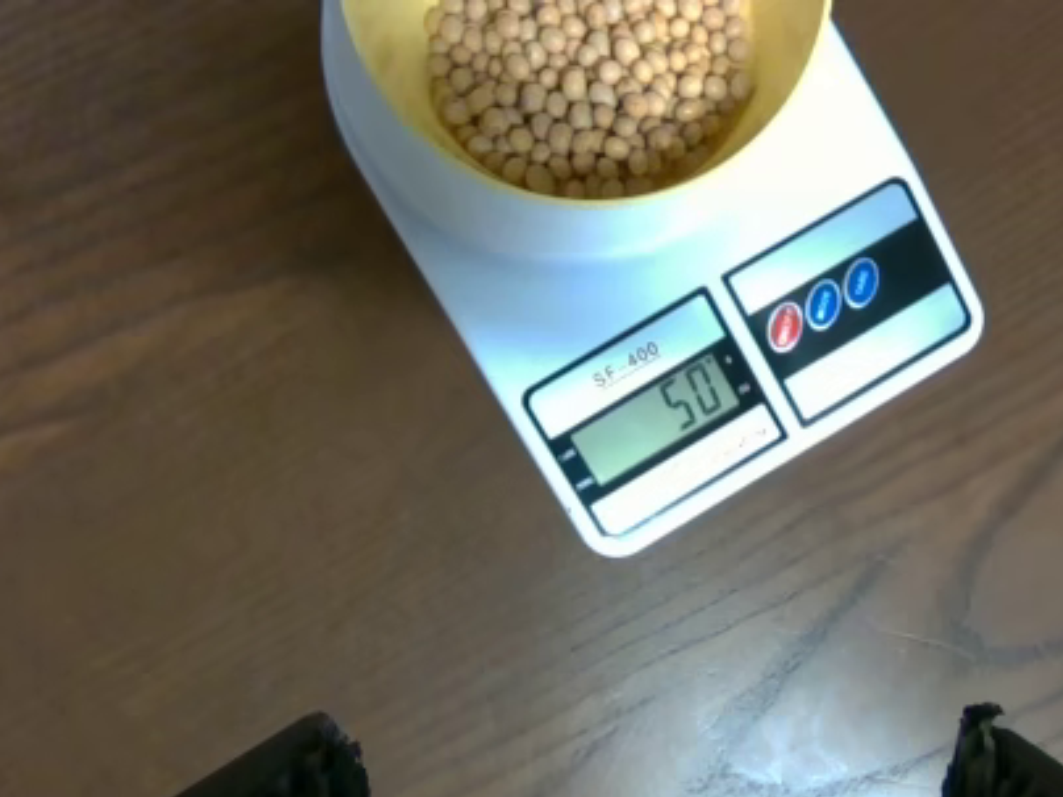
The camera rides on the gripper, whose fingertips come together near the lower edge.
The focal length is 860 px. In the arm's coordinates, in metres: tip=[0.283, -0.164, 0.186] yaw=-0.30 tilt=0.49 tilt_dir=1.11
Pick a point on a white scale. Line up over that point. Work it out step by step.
White scale: pixel (493, 285)
Where the gripper would land: (609, 589)
Gap right in the image ≈ -0.037 m
Gap up in the image ≈ 0.094 m
Image right, in the arm's axes = (cos(yaw), sin(yaw)) = (cos(-0.30), sin(-0.30)) = (0.955, -0.296)
Image up, in the arm's axes = (-sin(yaw), cos(yaw)) = (0.296, 0.955)
Move = gap right × image right + gap up × image up = -0.037 × (0.955, -0.296) + 0.094 × (0.296, 0.955) = (-0.008, 0.101) m
New position = tip + move = (0.283, -0.164) + (-0.008, 0.101) = (0.275, -0.063) m
Distance to move = √((-0.008)² + 0.101²) = 0.101 m
Lined up already (within 0.02 m)? 0.101 ≥ 0.02, so no
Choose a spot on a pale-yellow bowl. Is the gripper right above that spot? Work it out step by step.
Pale-yellow bowl: pixel (795, 61)
Where the gripper would land: (609, 589)
Gap right in the image ≈ 0.044 m
Gap up in the image ≈ 0.140 m
Image right, in the arm's axes = (cos(yaw), sin(yaw)) = (cos(-0.30), sin(-0.30)) = (0.955, -0.296)
Image up, in the arm's axes = (-sin(yaw), cos(yaw)) = (0.296, 0.955)
Move = gap right × image right + gap up × image up = 0.044 × (0.955, -0.296) + 0.140 × (0.296, 0.955) = (0.083, 0.121) m
New position = tip + move = (0.283, -0.164) + (0.083, 0.121) = (0.366, -0.043) m
Distance to move = √(0.083² + 0.121²) = 0.147 m
Lined up (within 0.02 m)? 0.147 ≥ 0.02, so no
